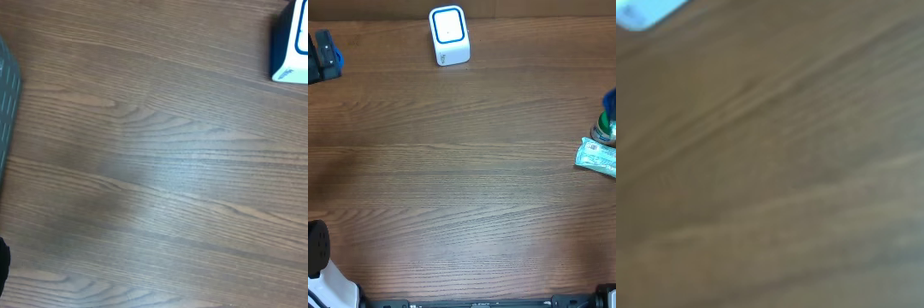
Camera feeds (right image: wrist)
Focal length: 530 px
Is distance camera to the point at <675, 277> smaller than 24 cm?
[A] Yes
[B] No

[B] No

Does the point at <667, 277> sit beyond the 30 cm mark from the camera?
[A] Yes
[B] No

[A] Yes

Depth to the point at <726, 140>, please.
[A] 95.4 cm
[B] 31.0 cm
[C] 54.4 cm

[C] 54.4 cm

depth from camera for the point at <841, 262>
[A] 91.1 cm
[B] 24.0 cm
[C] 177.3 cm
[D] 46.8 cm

[D] 46.8 cm

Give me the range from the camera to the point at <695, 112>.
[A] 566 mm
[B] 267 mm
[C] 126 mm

[A] 566 mm

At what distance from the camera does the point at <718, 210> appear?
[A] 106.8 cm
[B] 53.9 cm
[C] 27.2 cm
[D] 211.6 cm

[B] 53.9 cm

